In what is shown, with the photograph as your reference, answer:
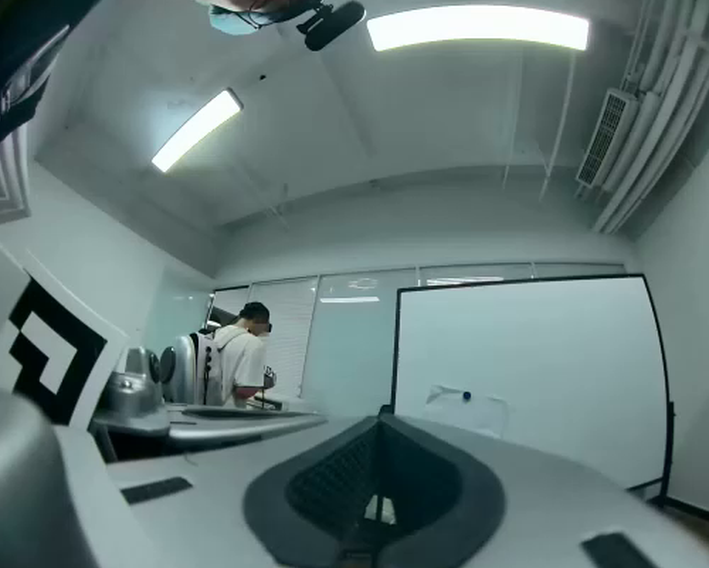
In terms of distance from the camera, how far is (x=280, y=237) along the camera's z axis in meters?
2.874

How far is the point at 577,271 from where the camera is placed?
132.0 centimetres

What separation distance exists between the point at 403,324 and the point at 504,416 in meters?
0.525

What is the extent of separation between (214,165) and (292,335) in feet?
7.170

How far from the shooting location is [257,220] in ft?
10.733

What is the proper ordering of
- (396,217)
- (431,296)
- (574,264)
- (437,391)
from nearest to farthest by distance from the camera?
(437,391) < (431,296) < (574,264) < (396,217)

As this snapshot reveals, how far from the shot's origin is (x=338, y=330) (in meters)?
1.964

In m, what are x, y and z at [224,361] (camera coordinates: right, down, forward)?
(-0.713, 0.398, 1.038)

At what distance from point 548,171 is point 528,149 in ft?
0.932

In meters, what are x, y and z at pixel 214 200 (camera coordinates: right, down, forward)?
(-1.963, -1.189, 2.734)

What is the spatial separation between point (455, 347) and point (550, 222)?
1956 millimetres

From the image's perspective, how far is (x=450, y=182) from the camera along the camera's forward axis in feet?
7.217

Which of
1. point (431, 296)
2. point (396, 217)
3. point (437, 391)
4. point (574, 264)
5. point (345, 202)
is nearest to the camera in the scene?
point (437, 391)

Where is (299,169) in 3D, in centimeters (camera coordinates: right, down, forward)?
(-60.9, -124.8, 223.4)

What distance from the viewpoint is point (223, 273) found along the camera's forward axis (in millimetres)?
3118

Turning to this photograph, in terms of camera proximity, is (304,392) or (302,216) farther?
(302,216)

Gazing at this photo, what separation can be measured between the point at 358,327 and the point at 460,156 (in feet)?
6.171

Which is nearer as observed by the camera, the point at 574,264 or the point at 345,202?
the point at 574,264

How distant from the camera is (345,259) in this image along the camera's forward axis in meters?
2.284

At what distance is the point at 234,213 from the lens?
2.961 m

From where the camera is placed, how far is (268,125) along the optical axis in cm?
178.3

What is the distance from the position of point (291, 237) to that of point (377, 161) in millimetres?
1428

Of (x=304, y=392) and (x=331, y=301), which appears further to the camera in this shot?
(x=331, y=301)
